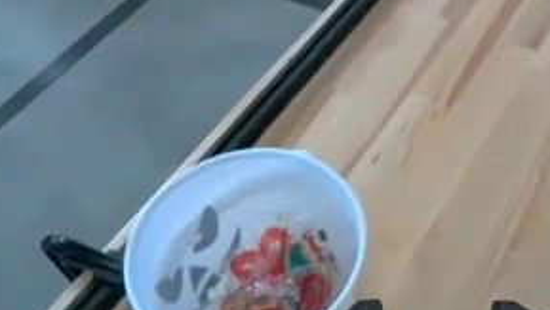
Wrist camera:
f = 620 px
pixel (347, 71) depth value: 62.8 centimetres
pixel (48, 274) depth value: 160.9 centimetres
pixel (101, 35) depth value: 221.5 centimetres
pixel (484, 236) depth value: 47.9 centimetres
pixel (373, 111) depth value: 58.8 centimetres
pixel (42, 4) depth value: 237.9 centimetres
